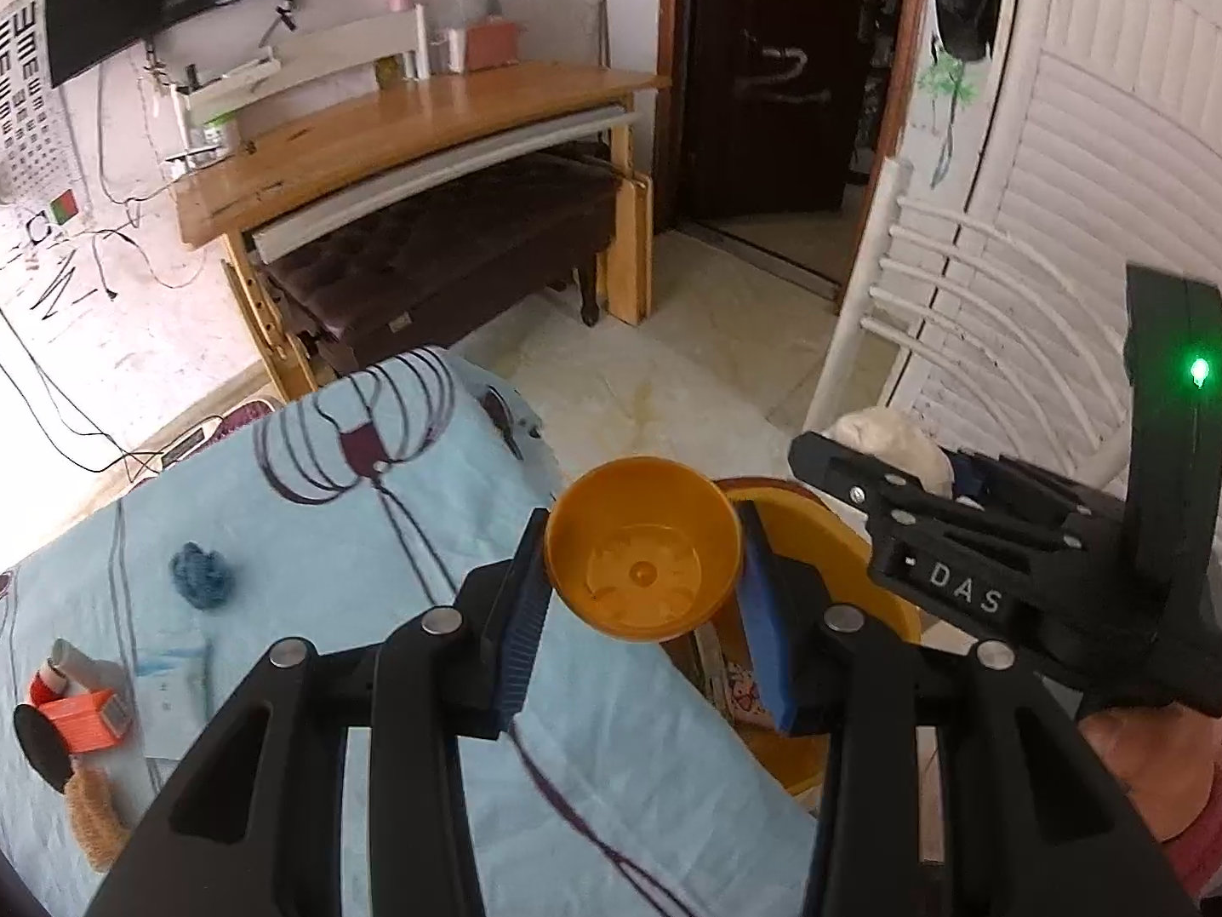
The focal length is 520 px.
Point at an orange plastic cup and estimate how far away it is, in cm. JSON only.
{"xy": [645, 536], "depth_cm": 11.8}
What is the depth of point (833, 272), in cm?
182.6
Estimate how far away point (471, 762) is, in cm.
16.6
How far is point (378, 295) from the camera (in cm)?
88.5
